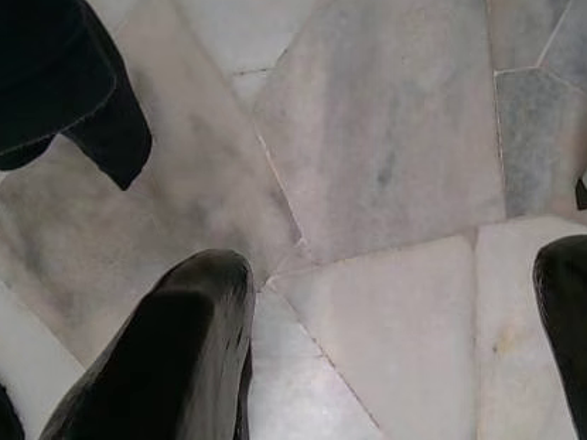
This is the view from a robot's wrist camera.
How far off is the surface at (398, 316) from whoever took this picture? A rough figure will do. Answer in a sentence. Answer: I'd estimate 61 centimetres.
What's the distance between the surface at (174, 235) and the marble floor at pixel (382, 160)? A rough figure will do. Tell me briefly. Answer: 24 centimetres
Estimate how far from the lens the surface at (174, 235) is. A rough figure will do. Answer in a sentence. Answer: The camera is 62 centimetres from the surface at (174, 235).
